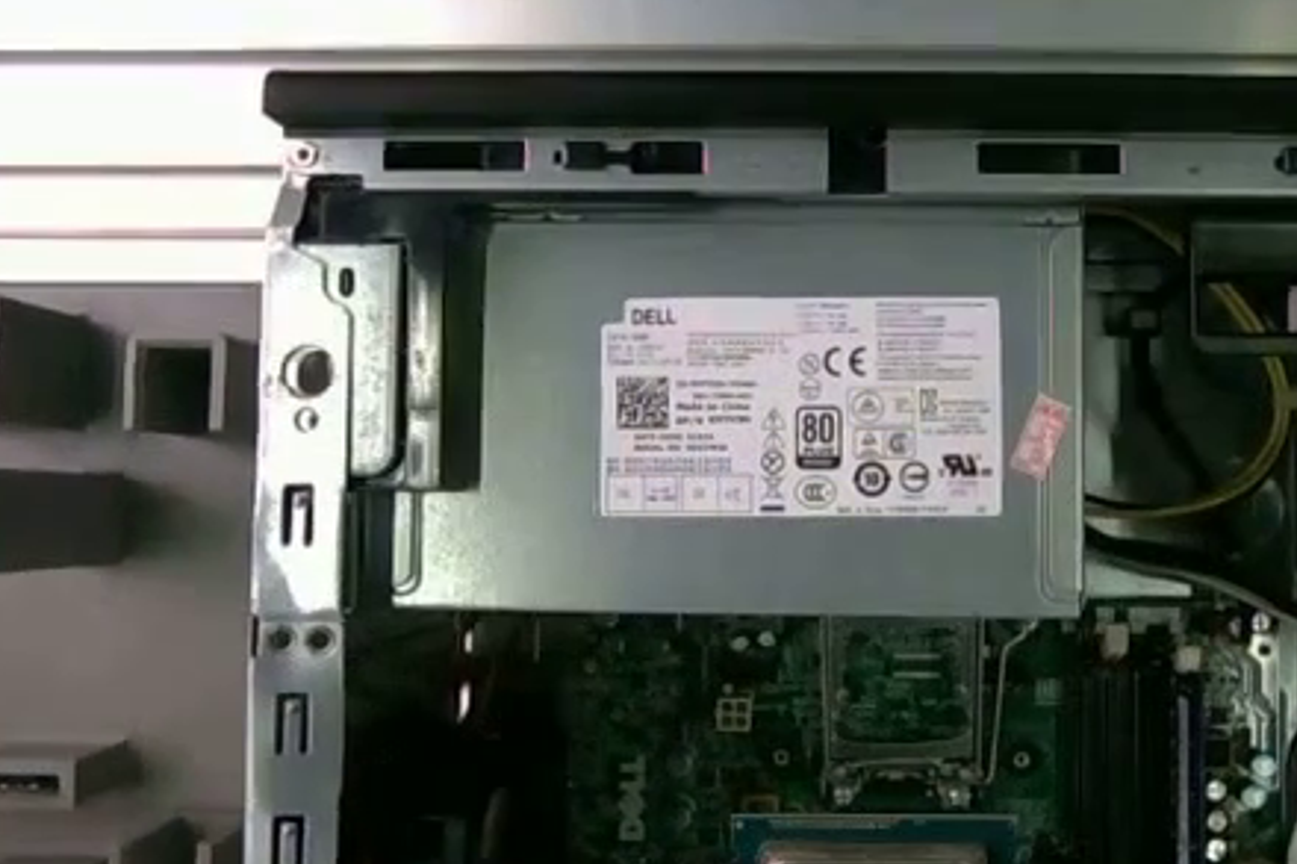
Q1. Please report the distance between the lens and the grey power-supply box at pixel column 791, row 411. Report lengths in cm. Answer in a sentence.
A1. The grey power-supply box at pixel column 791, row 411 has a depth from the camera of 22.6 cm.

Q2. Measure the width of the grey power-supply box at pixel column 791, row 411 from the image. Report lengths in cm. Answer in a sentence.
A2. Width-wise, the grey power-supply box at pixel column 791, row 411 comes in at 7.7 cm.

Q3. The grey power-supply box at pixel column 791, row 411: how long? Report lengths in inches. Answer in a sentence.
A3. The longest visible dimension of the grey power-supply box at pixel column 791, row 411 is 4.5 in.

